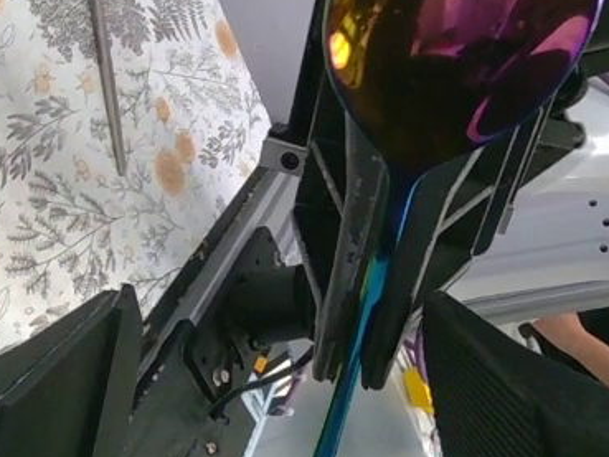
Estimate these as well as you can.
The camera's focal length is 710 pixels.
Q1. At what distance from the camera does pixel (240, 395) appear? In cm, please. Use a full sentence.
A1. The estimated depth of pixel (240, 395) from the camera is 59.1 cm.

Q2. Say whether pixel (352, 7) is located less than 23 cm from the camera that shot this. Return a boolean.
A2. True

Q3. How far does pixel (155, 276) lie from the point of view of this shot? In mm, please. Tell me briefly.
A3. Measured from the camera, pixel (155, 276) is 528 mm away.

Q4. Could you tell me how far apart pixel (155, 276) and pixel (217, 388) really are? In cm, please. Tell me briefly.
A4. Pixel (155, 276) and pixel (217, 388) are 10.0 cm apart.

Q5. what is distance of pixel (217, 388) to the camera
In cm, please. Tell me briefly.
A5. Measured from the camera, pixel (217, 388) is 55.0 cm away.

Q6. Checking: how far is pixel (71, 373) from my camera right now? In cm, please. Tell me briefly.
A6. Along the camera's viewing axis, pixel (71, 373) is 10.0 cm out.

